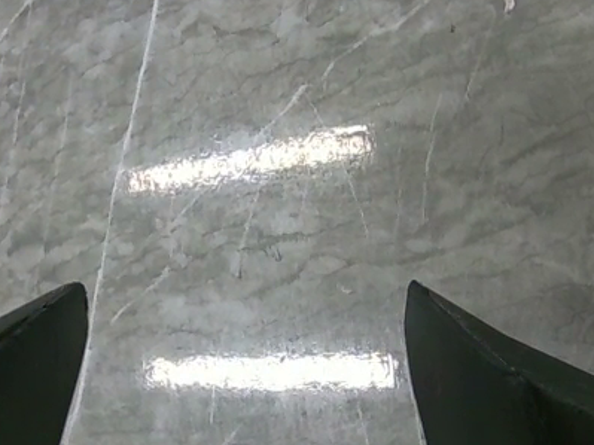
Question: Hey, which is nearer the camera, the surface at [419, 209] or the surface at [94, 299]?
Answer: surface at [419, 209]

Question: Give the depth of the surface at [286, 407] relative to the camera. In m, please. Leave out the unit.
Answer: 0.26

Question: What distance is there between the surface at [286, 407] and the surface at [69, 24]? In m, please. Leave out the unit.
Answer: 0.22

